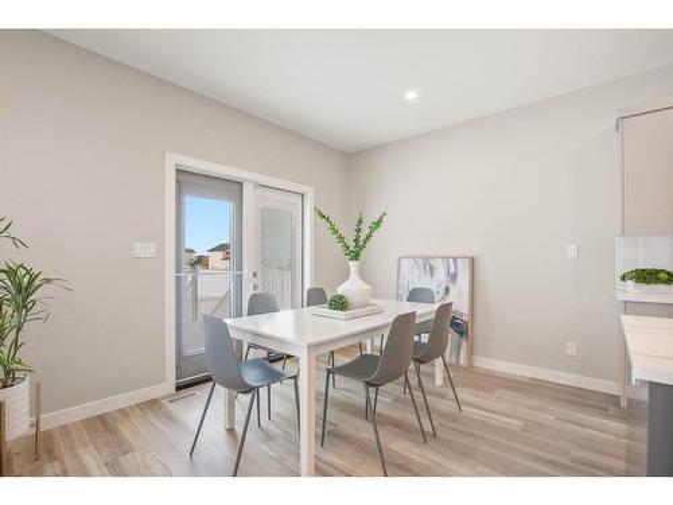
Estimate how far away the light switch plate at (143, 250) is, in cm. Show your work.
Edge pixels: (133, 250), (156, 250)
True size ≈ 18.8 cm
Size in pixels = 156 - 133 = 23 px
Focal length ≈ 320 px
Depth = focal length × true size / size in pixels = 320 × 18.8 / 23 = 261.6 cm
